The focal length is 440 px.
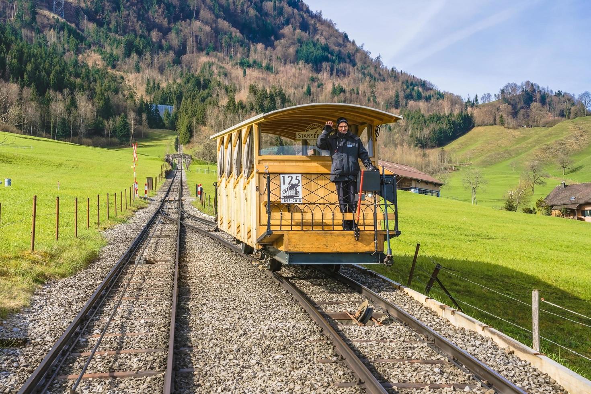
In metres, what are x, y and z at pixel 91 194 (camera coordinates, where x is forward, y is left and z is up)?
(31.38, 14.56, 0.19)

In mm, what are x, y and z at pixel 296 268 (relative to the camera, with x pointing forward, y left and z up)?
(10953, -25, -1774)

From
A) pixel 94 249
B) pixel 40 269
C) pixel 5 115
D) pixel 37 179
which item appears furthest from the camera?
pixel 37 179

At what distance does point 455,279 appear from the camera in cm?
1430

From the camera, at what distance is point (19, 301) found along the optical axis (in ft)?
23.7

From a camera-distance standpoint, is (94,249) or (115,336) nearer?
(115,336)

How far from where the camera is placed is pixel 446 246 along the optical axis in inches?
816

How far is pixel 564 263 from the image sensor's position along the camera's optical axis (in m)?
19.8

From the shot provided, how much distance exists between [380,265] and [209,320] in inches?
335

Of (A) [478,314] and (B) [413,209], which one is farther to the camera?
(B) [413,209]

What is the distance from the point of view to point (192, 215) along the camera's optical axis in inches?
974

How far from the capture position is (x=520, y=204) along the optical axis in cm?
6938

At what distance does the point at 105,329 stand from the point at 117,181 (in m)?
44.4

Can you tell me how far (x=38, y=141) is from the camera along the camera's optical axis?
7894 centimetres

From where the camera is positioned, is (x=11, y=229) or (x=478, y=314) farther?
(x=11, y=229)

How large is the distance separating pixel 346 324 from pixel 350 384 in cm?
206

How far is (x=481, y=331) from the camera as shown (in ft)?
19.8

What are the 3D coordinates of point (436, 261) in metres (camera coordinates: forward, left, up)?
(15.61, -5.01, -2.29)

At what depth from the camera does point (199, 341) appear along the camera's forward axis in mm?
5719

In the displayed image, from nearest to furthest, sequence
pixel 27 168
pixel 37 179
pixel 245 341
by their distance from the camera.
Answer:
pixel 245 341
pixel 37 179
pixel 27 168

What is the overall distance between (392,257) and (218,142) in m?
7.41

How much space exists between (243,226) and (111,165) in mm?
58674

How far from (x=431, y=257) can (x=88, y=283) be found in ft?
39.6
